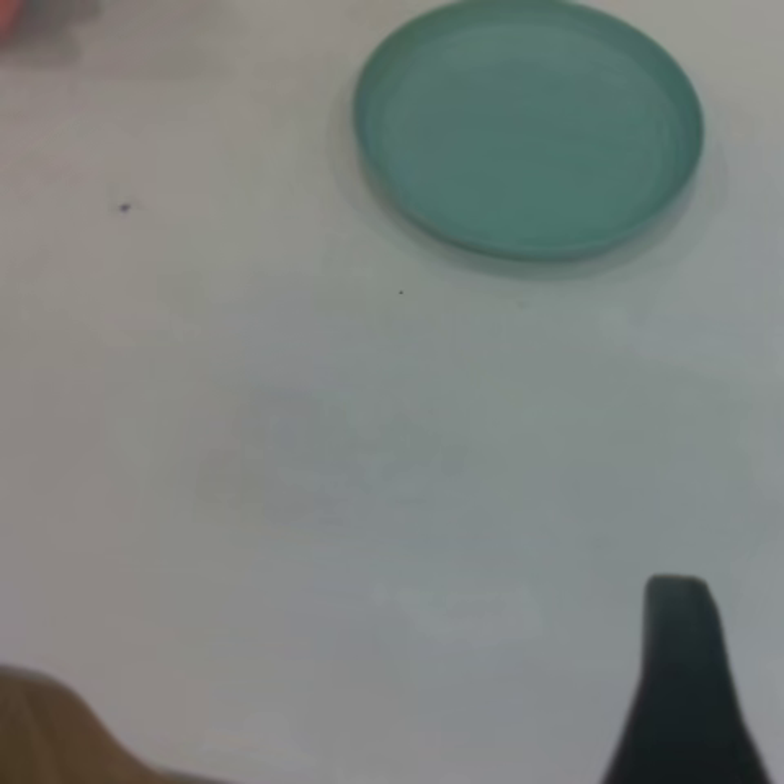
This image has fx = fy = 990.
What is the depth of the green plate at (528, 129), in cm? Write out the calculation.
Physical size ≈ 20.2 cm
Edge pixels: (356, 129), (701, 129)
Size in pixels = 701 - 356 = 345 px
Distance = focal length · physical size / size in pixels = 990 · 20.2 / 345 = 58.0 cm
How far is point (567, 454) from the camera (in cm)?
49.0
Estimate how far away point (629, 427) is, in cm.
50.1
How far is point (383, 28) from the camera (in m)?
0.64
